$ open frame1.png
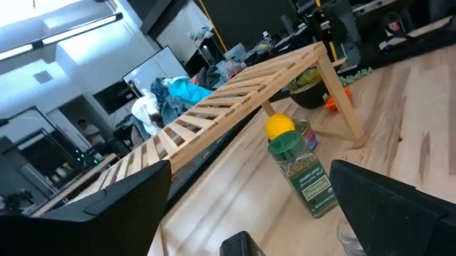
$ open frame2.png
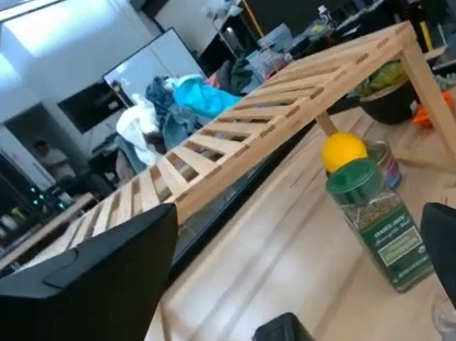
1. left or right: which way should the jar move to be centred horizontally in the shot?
Left.
